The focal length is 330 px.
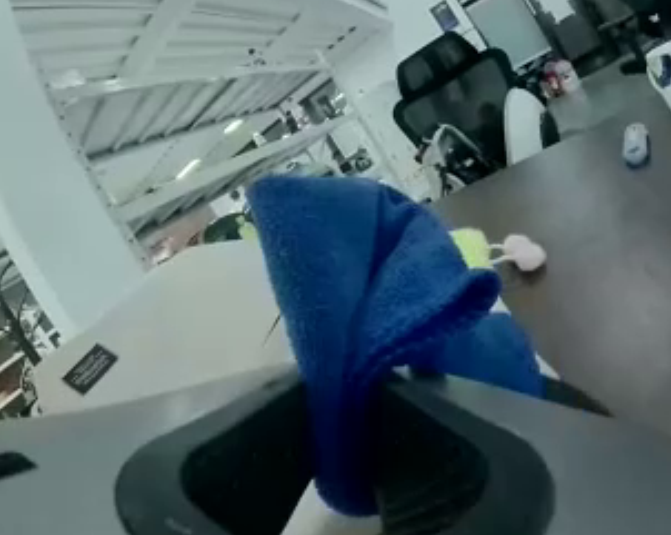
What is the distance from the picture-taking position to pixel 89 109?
94.8 centimetres

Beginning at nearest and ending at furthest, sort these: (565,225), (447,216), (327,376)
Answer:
(327,376)
(565,225)
(447,216)

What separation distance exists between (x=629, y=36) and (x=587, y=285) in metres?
2.103

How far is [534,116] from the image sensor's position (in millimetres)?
774

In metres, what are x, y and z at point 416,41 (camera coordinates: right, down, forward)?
(1.281, -3.472, 4.337)

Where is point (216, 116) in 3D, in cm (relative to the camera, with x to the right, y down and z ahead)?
(-76.6, -93.4, 190.5)

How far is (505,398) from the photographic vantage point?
0.076 m

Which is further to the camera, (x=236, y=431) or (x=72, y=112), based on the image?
(x=72, y=112)

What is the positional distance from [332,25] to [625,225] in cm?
494.1

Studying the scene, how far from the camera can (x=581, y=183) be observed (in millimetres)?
357

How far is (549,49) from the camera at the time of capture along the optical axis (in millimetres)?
3776

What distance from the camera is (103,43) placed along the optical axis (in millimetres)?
1790

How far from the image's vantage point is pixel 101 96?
2.861ft

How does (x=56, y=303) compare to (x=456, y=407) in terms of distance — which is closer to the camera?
(x=456, y=407)

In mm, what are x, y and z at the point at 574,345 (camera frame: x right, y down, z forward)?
(162, 59, 205)

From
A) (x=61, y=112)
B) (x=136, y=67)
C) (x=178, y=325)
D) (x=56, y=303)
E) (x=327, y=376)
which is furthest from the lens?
(x=136, y=67)

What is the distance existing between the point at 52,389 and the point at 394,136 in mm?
5384

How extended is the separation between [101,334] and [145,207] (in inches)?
30.31

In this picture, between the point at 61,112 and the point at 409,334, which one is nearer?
the point at 409,334

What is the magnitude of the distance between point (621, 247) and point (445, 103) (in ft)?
3.735

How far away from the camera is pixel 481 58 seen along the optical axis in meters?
1.049

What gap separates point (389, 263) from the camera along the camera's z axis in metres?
0.099

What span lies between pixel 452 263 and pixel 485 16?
5816 mm
